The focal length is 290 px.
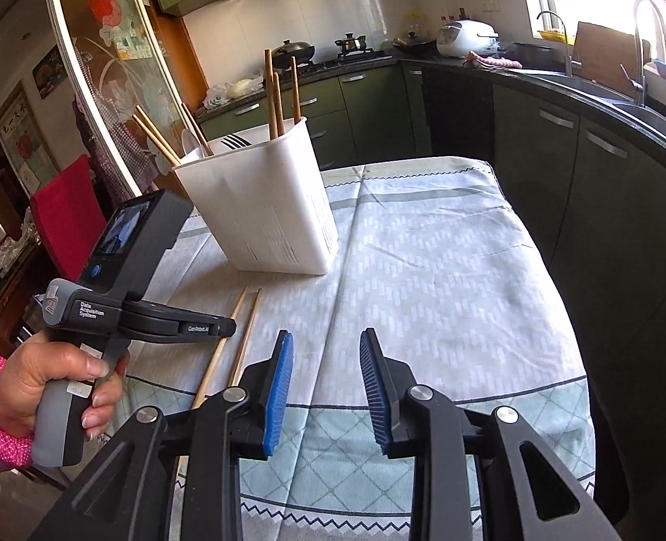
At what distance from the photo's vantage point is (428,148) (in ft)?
5.163

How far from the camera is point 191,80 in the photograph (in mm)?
1480

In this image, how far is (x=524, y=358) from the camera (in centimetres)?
19.1

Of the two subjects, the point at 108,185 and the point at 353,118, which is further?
the point at 353,118

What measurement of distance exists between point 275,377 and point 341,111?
5.843 ft

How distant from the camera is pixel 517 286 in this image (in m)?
0.239

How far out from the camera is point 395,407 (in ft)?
0.251

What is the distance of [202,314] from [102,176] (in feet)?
4.231

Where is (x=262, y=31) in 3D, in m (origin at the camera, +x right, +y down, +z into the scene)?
(-0.492, -1.734, 1.518)

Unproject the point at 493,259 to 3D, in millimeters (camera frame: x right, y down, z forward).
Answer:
(168, -12, 271)

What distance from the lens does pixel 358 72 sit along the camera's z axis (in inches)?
55.27

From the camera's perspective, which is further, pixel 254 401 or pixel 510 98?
pixel 510 98

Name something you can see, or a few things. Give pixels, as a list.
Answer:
- wall poster [19, 124]

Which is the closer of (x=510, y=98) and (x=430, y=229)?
(x=430, y=229)

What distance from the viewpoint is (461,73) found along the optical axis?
0.865m

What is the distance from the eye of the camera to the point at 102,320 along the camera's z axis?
0.124 meters

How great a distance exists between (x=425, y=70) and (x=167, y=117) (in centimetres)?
131.4

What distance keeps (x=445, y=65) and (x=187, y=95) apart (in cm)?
149.2
